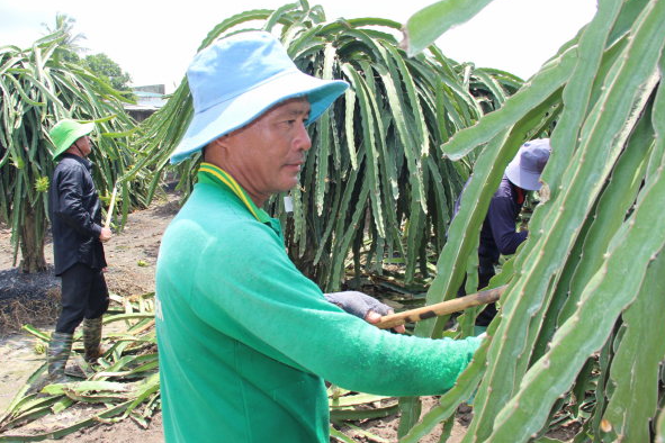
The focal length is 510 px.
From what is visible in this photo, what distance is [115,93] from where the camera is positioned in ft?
20.6

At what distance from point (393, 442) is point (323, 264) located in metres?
1.54

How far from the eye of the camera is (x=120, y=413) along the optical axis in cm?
359

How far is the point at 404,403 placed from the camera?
1.51 meters

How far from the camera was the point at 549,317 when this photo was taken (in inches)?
39.3

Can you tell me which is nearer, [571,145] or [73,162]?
[571,145]

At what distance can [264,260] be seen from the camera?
107cm

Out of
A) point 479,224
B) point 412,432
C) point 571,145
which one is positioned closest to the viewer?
point 571,145

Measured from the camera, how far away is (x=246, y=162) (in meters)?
1.36

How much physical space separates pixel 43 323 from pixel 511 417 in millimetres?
5593

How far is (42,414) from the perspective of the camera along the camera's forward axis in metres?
3.59

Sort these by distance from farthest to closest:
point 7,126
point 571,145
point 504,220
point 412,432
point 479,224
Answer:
point 7,126
point 504,220
point 479,224
point 412,432
point 571,145

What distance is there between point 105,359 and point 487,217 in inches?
136

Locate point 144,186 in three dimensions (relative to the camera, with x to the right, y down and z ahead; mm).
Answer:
(-3782, -714, 10252)

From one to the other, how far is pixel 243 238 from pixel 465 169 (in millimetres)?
2883

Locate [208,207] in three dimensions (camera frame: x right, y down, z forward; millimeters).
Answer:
(-296, -34, 1219)

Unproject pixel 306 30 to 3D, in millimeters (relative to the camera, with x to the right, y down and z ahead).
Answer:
(-191, -1398, 3765)

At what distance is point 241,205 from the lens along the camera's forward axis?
1.31 m

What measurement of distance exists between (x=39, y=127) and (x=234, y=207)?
5.15m

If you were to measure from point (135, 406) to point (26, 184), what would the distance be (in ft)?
9.98

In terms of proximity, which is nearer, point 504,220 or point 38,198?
point 504,220

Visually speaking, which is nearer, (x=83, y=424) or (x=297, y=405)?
(x=297, y=405)

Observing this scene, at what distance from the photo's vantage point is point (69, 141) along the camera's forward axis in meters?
4.12
